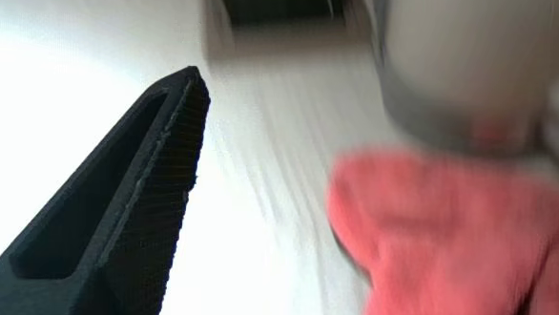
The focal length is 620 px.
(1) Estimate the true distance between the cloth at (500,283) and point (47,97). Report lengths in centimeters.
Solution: 34
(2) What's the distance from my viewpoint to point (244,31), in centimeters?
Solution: 51
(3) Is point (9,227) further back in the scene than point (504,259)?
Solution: yes
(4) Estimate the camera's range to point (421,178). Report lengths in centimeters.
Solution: 35
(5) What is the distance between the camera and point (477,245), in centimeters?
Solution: 31
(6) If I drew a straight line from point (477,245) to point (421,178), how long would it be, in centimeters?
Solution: 6
